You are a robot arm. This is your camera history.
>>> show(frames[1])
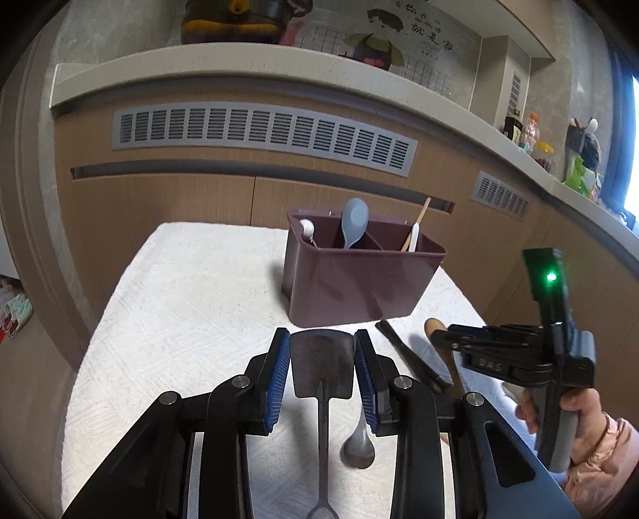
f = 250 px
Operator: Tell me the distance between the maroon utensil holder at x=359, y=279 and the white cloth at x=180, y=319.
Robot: The maroon utensil holder at x=359, y=279 and the white cloth at x=180, y=319 are 20.0 cm apart.
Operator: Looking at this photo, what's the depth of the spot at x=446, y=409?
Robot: The range from the camera to the spot at x=446, y=409 is 6.4 cm.
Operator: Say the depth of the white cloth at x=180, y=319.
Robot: Relative to the camera, the white cloth at x=180, y=319 sits at a depth of 23.5 cm.
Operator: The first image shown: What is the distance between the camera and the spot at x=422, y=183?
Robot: Seen from the camera, the spot at x=422, y=183 lies at a depth of 46.1 cm.
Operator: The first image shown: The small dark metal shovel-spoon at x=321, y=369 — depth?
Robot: The camera depth at the small dark metal shovel-spoon at x=321, y=369 is 11.3 cm.
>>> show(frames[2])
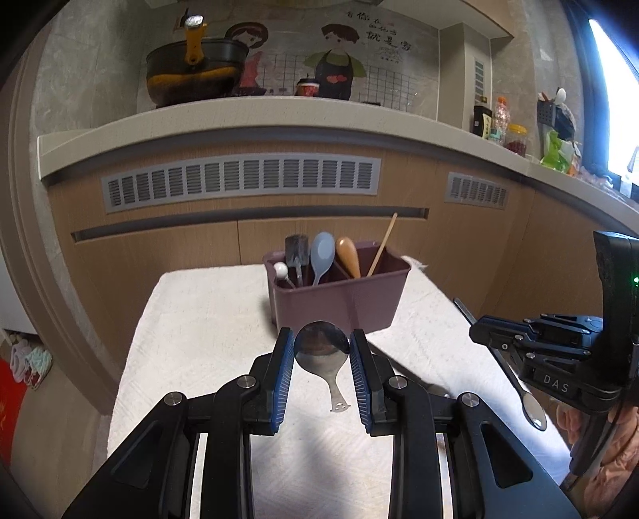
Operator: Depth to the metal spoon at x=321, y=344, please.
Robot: The picture puts the metal spoon at x=321, y=344 at a depth of 12.5 cm.
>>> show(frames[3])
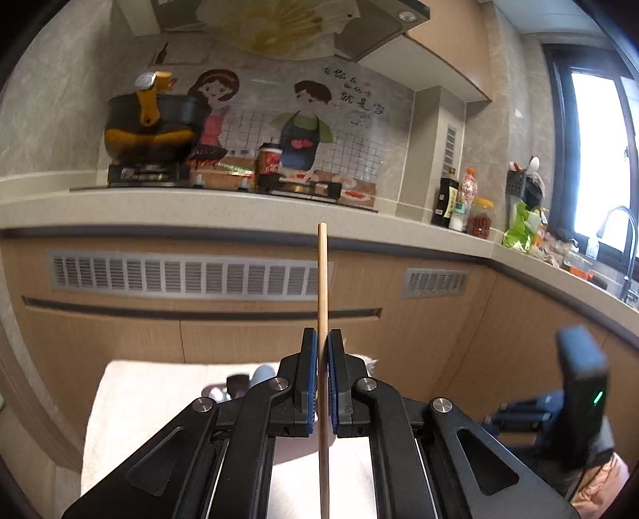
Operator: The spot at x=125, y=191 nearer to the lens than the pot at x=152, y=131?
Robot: yes
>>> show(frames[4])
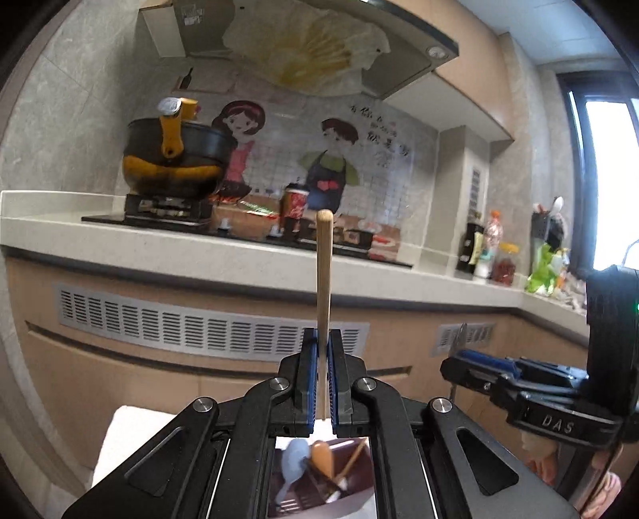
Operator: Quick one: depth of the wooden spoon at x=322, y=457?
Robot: The z-distance from the camera to the wooden spoon at x=322, y=457 is 24.5 cm.
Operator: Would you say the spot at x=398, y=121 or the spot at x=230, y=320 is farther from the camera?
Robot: Between the spot at x=398, y=121 and the spot at x=230, y=320, the greater distance from the camera belongs to the spot at x=398, y=121.
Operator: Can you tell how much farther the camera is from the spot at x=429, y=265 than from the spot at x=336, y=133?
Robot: The spot at x=429, y=265 is more remote from the camera than the spot at x=336, y=133 by 17.7 cm.
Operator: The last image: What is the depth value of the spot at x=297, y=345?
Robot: The distance from the camera to the spot at x=297, y=345 is 39.8 cm.
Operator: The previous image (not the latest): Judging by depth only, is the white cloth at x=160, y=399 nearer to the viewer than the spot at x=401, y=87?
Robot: yes
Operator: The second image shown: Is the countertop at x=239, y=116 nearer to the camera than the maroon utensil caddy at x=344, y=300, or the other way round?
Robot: Between the countertop at x=239, y=116 and the maroon utensil caddy at x=344, y=300, the nearer to the camera turns out to be the maroon utensil caddy.
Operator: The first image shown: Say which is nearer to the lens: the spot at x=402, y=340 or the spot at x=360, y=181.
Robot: Checking the spot at x=402, y=340 against the spot at x=360, y=181, the one with less depth is the spot at x=402, y=340.
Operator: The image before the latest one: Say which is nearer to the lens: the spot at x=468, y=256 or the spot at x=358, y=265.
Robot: Comparing the spot at x=468, y=256 with the spot at x=358, y=265, the nearer to the camera is the spot at x=358, y=265.
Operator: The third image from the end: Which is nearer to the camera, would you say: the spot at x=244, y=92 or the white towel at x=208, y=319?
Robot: Of the white towel at x=208, y=319 and the spot at x=244, y=92, the one nearer the lens is the white towel at x=208, y=319.
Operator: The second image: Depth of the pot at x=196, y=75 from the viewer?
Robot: The camera sees the pot at x=196, y=75 at a depth of 40.1 cm.
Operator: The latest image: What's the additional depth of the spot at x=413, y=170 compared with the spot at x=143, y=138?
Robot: The front-to-back separation from the spot at x=143, y=138 back to the spot at x=413, y=170 is 66.4 cm.
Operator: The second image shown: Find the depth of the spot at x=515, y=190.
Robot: The z-distance from the camera to the spot at x=515, y=190 is 58.5 cm.
